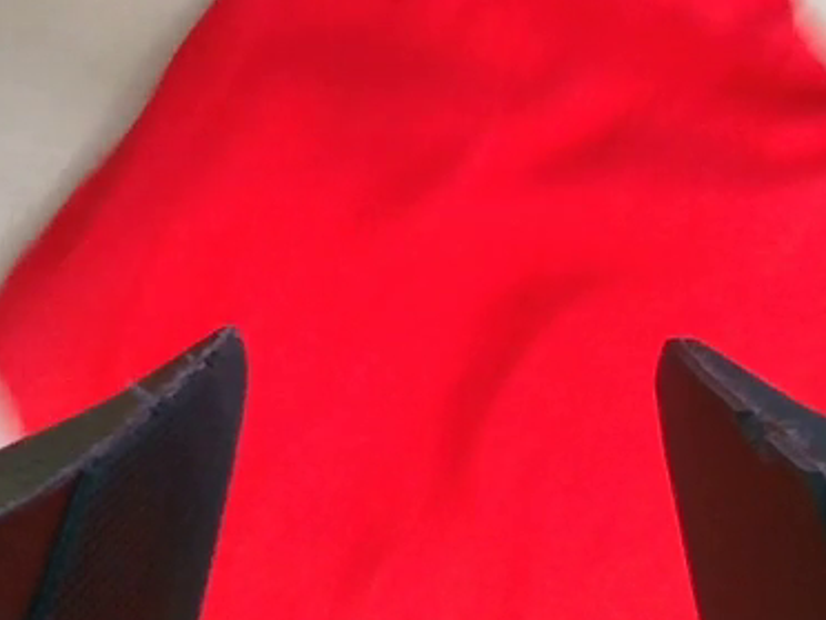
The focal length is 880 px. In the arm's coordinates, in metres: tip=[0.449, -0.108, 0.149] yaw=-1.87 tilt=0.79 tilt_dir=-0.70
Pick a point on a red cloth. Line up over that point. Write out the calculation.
Red cloth: at (502, 130)
Spot straight below the gripper: (300, 237)
Error right in the image: about 0.068 m
Error up in the image: about 0.033 m
Image right, in the arm's axes = (cos(yaw), sin(yaw)) = (cos(-1.87), sin(-1.87)) = (-0.295, -0.956)
Image up, in the arm's axes = (-sin(yaw), cos(yaw)) = (0.956, -0.295)
Move = error right * image right + error up * image up = 0.068 * (-0.295, -0.956) + 0.033 * (0.956, -0.295) = (0.011, -0.075) m
Target = tip + move = (0.449, -0.108) + (0.011, -0.075) = (0.460, -0.183) m
Distance to move = sqrt(0.011^2 + (-0.075)^2) = 0.076 m
Lined up to begin with (within 0.02 m)? 0.076 >= 0.02, so no
